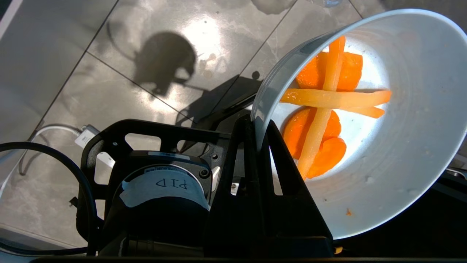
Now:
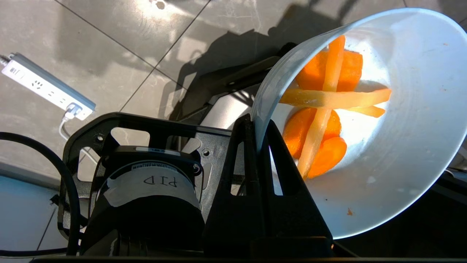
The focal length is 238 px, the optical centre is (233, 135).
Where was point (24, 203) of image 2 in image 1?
out of view
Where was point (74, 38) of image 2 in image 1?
[137, 107]
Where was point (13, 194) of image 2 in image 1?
out of view
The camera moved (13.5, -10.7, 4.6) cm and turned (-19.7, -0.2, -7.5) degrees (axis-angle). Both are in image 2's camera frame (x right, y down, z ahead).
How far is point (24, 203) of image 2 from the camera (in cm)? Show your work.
Match in image 1: out of view, so can't triangulate
Estimated depth ≈ 81.8 cm
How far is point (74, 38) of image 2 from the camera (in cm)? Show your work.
Match in image 1: (137, 107)
Lens distortion: small
Without the rotation = (137, 107) rotated by (19.7, 0.2, 7.5) degrees = (137, 3)
Parallax in x = 137 − 74 = 63 px
Pixels from centre = 137 − 233 = -96 px
Depth = (focal length × move right − pixels from centre × move ahead) / parallax = (238 × 13.5 − (-96) × 4.6) / 63 = (3213 − (-441.6)) / 63 = 3654.6 / 63 = 58.0 cm
